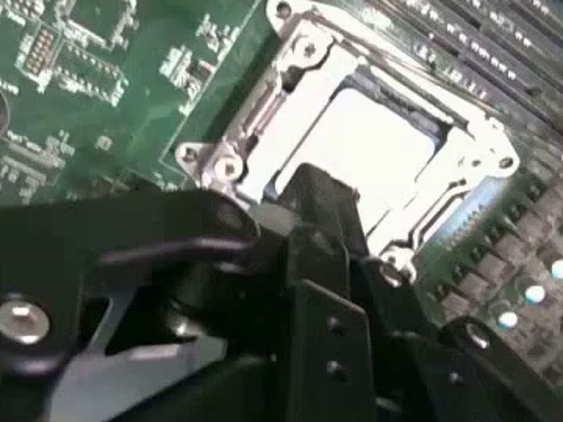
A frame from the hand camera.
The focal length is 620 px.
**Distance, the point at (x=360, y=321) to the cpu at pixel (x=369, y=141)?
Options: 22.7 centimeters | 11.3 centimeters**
11.3 centimeters

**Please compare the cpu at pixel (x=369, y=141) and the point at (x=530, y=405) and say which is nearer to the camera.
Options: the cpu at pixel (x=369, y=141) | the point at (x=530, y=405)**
the point at (x=530, y=405)

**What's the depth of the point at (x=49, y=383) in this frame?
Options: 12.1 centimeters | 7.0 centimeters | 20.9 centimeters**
7.0 centimeters

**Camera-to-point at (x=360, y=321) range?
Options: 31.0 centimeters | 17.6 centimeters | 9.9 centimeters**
9.9 centimeters

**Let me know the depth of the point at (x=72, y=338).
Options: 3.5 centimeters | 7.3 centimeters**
7.3 centimeters

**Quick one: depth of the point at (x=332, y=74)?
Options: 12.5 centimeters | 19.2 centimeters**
19.2 centimeters

